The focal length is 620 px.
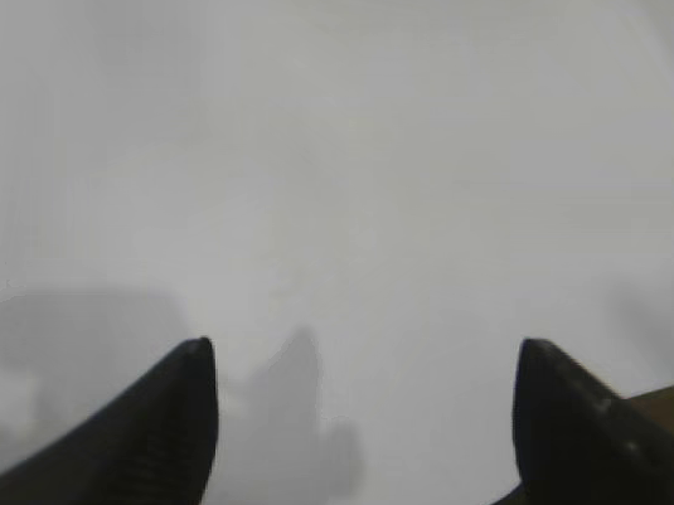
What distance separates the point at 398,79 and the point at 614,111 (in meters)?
0.114

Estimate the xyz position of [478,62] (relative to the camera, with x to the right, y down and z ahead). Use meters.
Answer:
(0.077, -0.103, 0.330)

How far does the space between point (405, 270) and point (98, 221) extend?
0.141 m

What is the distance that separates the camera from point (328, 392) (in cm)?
25.9

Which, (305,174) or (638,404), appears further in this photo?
(305,174)

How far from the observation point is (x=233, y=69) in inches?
12.68

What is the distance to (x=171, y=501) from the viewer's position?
0.099m

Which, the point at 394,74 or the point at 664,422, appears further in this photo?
the point at 394,74

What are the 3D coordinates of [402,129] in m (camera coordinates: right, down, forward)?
(0.033, -0.063, 0.311)

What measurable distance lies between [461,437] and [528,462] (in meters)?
0.148

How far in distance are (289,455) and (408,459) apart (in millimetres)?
47

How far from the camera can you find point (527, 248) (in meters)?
0.287

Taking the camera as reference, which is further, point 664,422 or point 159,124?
point 159,124

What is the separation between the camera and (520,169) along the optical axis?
0.304 metres

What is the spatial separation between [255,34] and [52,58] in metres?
0.105

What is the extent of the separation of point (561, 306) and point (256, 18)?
21.9 cm

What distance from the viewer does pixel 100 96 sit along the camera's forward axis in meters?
0.312

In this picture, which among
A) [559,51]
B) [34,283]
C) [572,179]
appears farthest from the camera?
[559,51]

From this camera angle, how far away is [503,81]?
325 millimetres

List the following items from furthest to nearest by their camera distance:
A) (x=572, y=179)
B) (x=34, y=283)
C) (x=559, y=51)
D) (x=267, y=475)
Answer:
(x=559, y=51) → (x=572, y=179) → (x=34, y=283) → (x=267, y=475)

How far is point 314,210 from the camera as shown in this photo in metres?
0.291

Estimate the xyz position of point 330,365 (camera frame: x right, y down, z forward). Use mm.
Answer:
(-3, 47, 263)

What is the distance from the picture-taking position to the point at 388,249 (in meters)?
0.284
